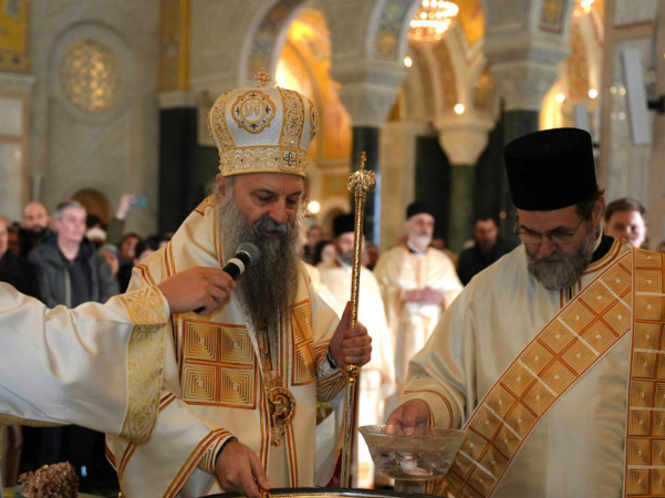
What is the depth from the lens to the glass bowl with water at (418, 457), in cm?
216.4
